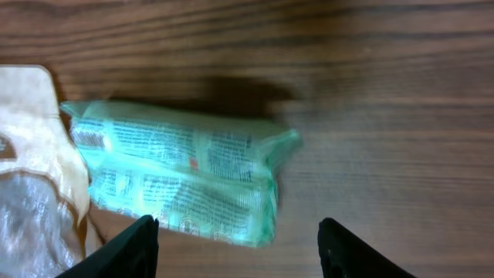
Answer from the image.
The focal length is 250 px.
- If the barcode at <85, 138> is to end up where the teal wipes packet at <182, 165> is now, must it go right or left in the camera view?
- Right
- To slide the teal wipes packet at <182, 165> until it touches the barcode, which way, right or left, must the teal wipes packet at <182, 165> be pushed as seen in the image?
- Left
